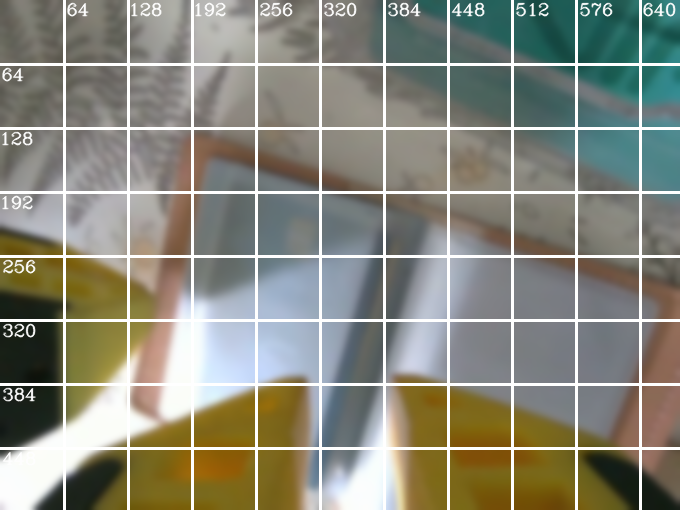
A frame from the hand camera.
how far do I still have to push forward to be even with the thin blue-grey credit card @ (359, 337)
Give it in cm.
5 centimeters

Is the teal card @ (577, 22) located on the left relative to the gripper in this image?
no

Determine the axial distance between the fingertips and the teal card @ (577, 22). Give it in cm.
4 centimeters

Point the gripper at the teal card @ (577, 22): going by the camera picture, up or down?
up

